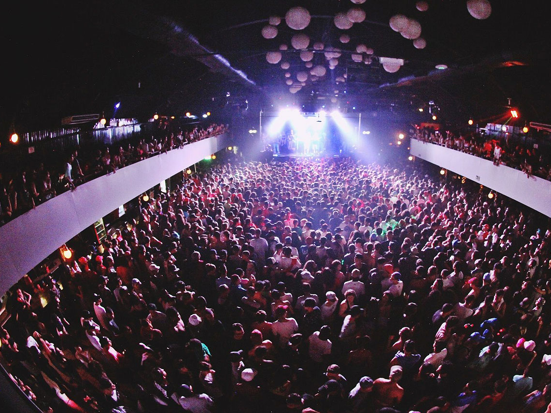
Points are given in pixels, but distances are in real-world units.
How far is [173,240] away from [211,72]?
6079 mm

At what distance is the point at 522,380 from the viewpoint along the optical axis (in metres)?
4.35

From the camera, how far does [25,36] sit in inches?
208

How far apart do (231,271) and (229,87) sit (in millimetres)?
12667

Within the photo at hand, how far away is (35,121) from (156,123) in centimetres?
804

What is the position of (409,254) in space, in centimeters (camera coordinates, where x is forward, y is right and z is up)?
(717, 264, -95)

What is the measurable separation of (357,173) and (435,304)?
40.6 feet

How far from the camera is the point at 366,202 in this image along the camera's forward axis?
1164 cm

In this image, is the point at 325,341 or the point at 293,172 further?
the point at 293,172

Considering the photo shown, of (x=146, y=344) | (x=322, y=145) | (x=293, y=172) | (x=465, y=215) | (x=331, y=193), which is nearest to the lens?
(x=146, y=344)

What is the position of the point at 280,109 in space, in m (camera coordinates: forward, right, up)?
(24.06, 0.39, 6.25)

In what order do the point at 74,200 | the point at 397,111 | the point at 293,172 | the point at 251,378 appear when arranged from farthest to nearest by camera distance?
the point at 397,111 → the point at 293,172 → the point at 74,200 → the point at 251,378

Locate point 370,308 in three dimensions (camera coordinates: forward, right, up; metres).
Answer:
(5.65, 1.45, -1.56)

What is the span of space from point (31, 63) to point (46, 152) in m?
2.54

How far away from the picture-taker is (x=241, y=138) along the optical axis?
24.4 meters

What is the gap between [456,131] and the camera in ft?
56.3

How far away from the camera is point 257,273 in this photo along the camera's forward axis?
7.08m

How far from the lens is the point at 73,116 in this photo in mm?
8895

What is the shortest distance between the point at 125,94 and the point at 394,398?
34.1 feet

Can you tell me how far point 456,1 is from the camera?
589cm

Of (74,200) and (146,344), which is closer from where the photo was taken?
(146,344)

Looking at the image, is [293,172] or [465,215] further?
[293,172]

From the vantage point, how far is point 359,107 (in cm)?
2349
